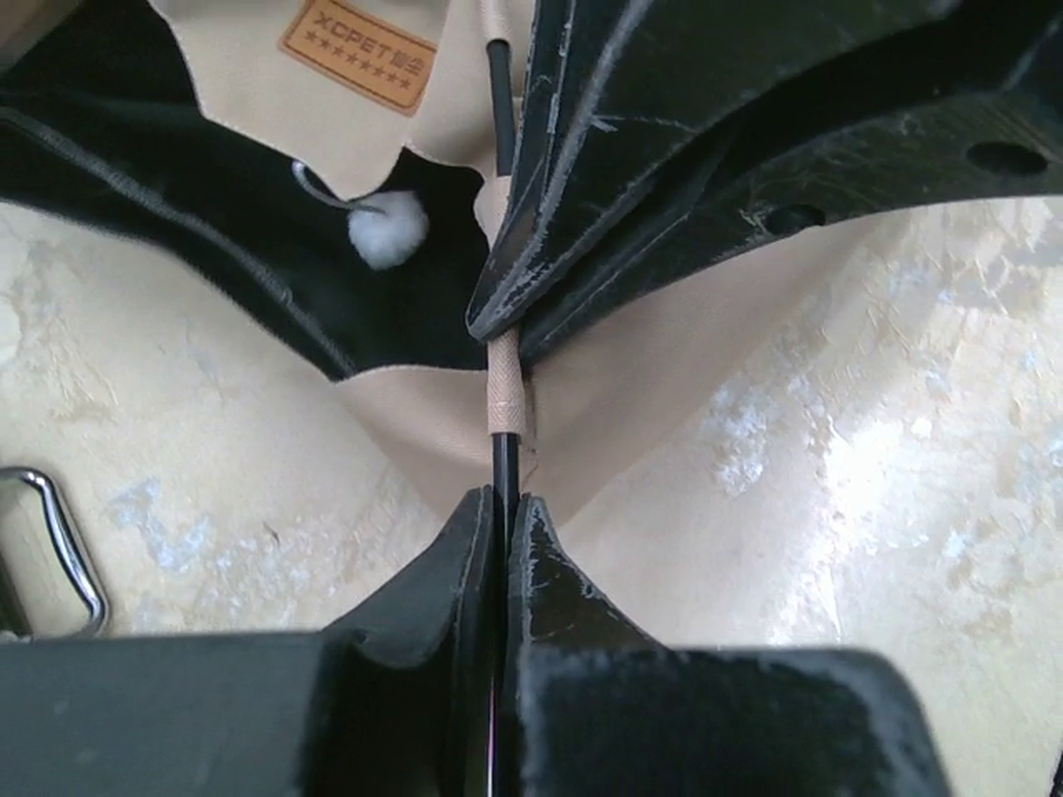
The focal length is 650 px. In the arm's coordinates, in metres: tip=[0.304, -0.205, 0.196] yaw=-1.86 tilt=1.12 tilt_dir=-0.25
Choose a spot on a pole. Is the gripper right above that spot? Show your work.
Pole: pixel (500, 465)
Where the gripper would land: (548, 554)
Gap right in the image ≈ 0.000 m
Gap up in the image ≈ 0.008 m
Image right, in the arm's axes = (cos(yaw), sin(yaw)) = (cos(-1.86), sin(-1.86)) = (-0.285, -0.958)
Image up, in the arm's axes = (-sin(yaw), cos(yaw)) = (0.958, -0.285)
Move = gap right * image right + gap up * image up = 0.000 * (-0.285, -0.958) + 0.008 * (0.958, -0.285) = (0.008, -0.002) m
New position = tip + move = (0.304, -0.205) + (0.008, -0.002) = (0.312, -0.207) m
Length of the move = sqrt(0.008^2 + (-0.002)^2) = 0.008 m
Lined up (within 0.02 m)? 0.008 < 0.02, so yes
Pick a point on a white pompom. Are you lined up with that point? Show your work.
White pompom: pixel (387, 228)
Where the gripper would land: (548, 554)
Gap right in the image ≈ -0.066 m
Gap up in the image ≈ 0.135 m
Image right, in the arm's axes = (cos(yaw), sin(yaw)) = (cos(-1.86), sin(-1.86)) = (-0.285, -0.958)
Image up, in the arm's axes = (-sin(yaw), cos(yaw)) = (0.958, -0.285)
Move = gap right * image right + gap up * image up = -0.066 * (-0.285, -0.958) + 0.135 * (0.958, -0.285) = (0.148, 0.025) m
New position = tip + move = (0.304, -0.205) + (0.148, 0.025) = (0.452, -0.180) m
Length of the move = sqrt(0.148^2 + 0.025^2) = 0.150 m
Lined up (within 0.02 m)? 0.150 >= 0.02, so no
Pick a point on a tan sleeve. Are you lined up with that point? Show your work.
Tan sleeve: pixel (507, 386)
Where the gripper would land: (548, 554)
Gap right in the image ≈ 0.002 m
Gap up in the image ≈ 0.026 m
Image right, in the arm's axes = (cos(yaw), sin(yaw)) = (cos(-1.86), sin(-1.86)) = (-0.285, -0.958)
Image up, in the arm's axes = (-sin(yaw), cos(yaw)) = (0.958, -0.285)
Move = gap right * image right + gap up * image up = 0.002 * (-0.285, -0.958) + 0.026 * (0.958, -0.285) = (0.024, -0.009) m
New position = tip + move = (0.304, -0.205) + (0.024, -0.009) = (0.328, -0.214) m
Length of the move = sqrt(0.024^2 + (-0.009)^2) = 0.026 m
Lined up (within 0.02 m)? 0.026 >= 0.02, so no
